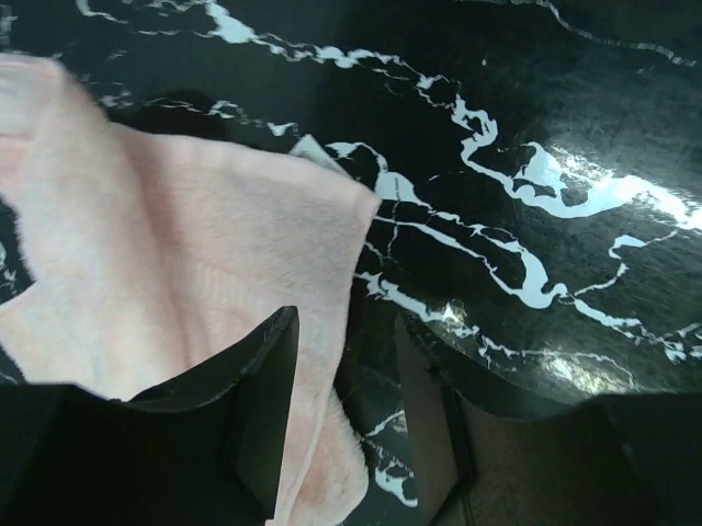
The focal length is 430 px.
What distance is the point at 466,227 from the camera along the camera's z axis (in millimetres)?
187

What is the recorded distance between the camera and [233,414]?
73mm

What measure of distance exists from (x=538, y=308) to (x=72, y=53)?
274 mm

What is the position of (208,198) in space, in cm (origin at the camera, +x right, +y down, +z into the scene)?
(-7.2, -3.4, 21.3)

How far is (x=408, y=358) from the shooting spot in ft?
0.426

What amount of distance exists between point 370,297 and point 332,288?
0.021 m

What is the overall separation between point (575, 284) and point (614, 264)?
0.017 meters

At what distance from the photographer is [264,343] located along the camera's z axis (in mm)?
107

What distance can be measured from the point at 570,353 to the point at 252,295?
147 mm

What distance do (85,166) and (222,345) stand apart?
0.108m

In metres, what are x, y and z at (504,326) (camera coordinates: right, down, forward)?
(0.068, 0.027, 0.192)

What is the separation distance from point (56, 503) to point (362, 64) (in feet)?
0.611

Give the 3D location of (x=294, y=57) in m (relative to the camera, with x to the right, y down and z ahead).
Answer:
(-0.026, -0.095, 0.193)

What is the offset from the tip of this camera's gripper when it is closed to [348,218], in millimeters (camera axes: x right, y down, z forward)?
(0, -41, 45)

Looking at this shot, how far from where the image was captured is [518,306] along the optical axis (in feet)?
0.616

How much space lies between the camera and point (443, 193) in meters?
0.187

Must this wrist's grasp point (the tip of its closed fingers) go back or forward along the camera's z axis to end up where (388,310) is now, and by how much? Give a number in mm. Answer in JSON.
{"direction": "forward", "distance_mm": 59}

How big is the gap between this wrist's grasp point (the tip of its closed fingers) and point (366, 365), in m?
0.077

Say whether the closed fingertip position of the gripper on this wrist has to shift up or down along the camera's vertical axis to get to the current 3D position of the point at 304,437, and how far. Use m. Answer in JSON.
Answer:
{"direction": "down", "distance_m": 0.065}

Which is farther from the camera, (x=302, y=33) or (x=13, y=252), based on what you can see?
(x=13, y=252)

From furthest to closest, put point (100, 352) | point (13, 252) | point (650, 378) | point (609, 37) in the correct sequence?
point (13, 252), point (100, 352), point (650, 378), point (609, 37)

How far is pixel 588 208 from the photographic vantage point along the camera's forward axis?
17.0cm

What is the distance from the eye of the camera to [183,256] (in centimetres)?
22.5

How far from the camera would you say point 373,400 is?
223 millimetres

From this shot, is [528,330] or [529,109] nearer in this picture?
[529,109]

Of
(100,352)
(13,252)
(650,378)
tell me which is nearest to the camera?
(650,378)

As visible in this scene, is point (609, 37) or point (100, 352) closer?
point (609, 37)
